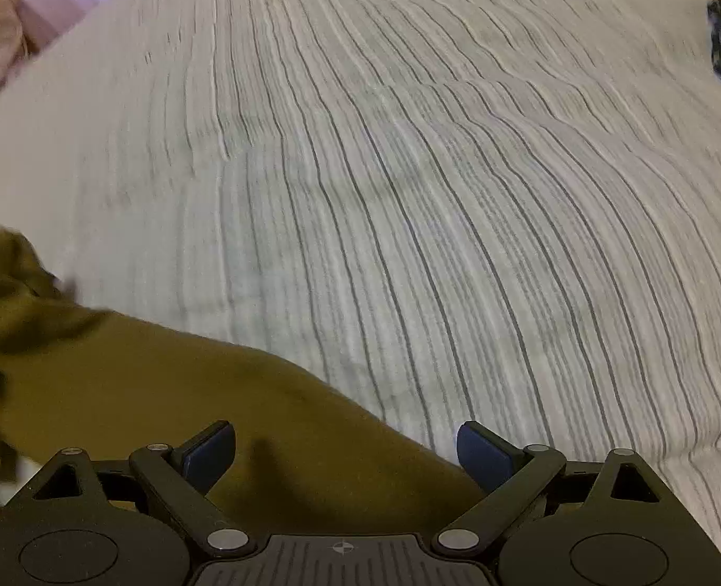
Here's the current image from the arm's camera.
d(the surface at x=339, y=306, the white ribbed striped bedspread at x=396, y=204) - 0.07 meters
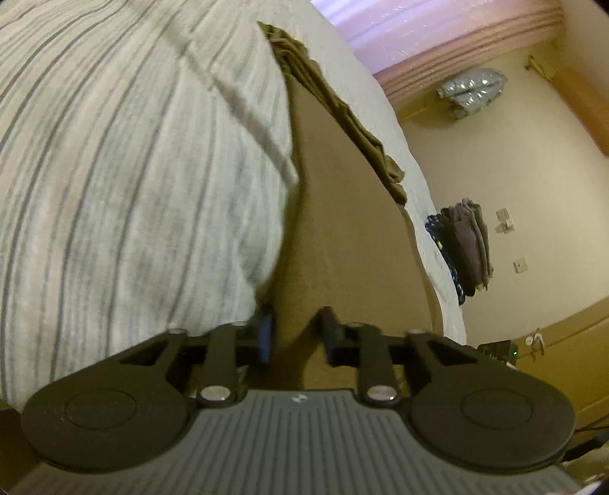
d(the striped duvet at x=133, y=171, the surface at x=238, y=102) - 0.11 meters
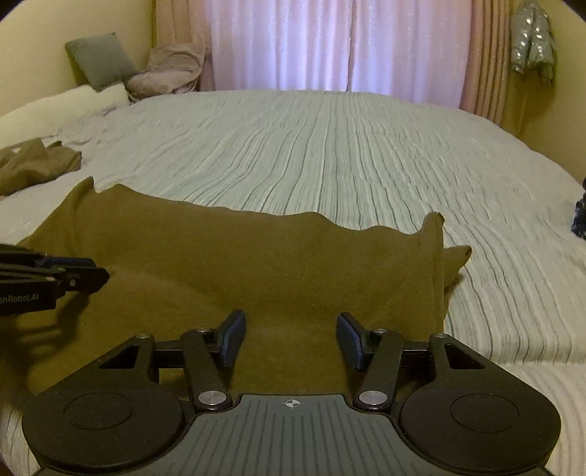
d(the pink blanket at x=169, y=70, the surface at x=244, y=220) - 1.82 meters
